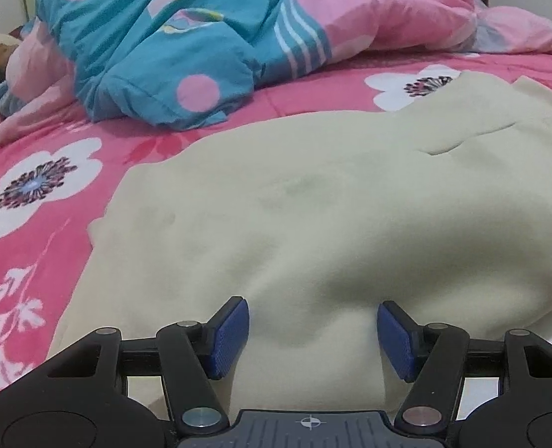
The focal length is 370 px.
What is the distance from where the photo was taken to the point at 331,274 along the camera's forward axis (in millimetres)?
143

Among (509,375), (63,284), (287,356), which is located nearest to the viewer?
(509,375)

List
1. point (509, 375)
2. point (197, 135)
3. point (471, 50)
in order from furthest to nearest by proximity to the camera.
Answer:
point (471, 50)
point (197, 135)
point (509, 375)

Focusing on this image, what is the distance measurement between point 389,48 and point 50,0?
71.9 cm

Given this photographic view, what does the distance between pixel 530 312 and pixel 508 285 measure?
0.018 m

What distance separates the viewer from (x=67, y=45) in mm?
593

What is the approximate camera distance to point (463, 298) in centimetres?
14.1

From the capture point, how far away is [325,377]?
130 millimetres

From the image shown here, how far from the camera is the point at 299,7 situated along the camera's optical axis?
1.985 feet

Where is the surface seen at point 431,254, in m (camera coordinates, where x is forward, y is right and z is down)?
(0.142, 0.063, 0.012)

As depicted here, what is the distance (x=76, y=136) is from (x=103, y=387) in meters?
0.624

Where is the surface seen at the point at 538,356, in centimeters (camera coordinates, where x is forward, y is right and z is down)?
(7.3, 6.6, 3.4)

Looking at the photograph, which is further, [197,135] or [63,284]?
[197,135]

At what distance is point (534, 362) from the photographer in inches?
2.88

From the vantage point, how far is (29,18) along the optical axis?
162.2cm

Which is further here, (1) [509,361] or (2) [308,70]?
(2) [308,70]

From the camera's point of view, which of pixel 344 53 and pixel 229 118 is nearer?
pixel 229 118

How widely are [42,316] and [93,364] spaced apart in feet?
0.591

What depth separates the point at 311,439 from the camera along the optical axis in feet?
0.184

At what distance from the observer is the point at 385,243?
143mm

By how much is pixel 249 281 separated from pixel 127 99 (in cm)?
45.0

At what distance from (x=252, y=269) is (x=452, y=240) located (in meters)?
0.085

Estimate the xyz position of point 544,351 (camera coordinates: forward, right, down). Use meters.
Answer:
(0.072, 0.067, 0.033)
